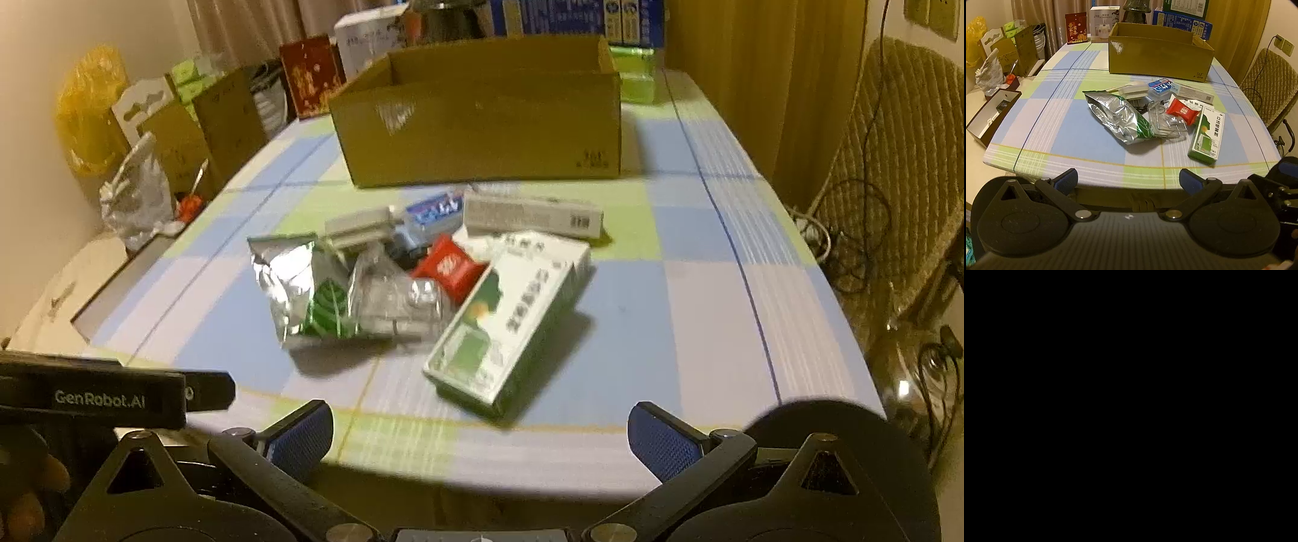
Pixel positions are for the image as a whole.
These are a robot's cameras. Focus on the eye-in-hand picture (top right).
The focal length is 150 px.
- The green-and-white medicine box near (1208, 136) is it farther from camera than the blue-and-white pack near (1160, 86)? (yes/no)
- No.
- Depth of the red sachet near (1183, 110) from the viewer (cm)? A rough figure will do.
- I'd estimate 32 cm.
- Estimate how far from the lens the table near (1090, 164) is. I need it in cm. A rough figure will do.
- That's 27 cm.
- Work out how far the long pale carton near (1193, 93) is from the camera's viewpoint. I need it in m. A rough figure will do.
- About 0.36 m.
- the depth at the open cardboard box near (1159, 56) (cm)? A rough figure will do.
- Roughly 42 cm.
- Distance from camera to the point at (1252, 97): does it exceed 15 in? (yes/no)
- Yes.
